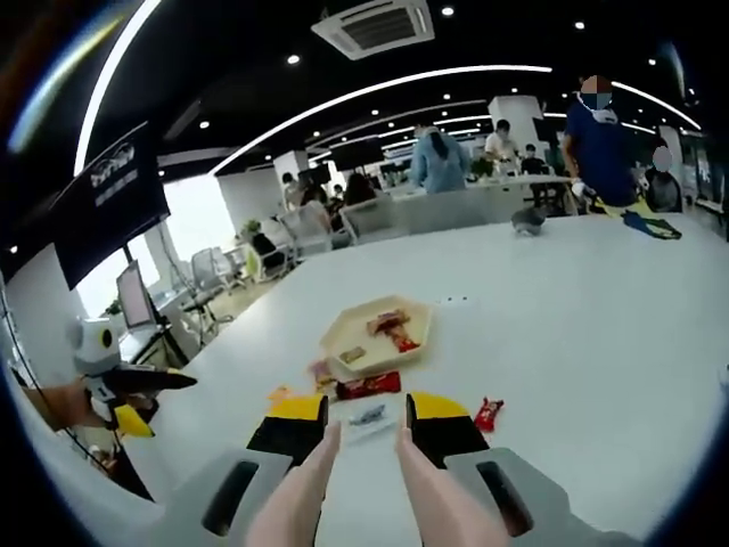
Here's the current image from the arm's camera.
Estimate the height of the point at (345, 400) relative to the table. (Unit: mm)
0
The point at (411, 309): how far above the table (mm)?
21
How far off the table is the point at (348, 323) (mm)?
15
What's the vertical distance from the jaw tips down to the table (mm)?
173
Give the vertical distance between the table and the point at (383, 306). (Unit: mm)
23
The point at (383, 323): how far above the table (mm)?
24
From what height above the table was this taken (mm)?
273
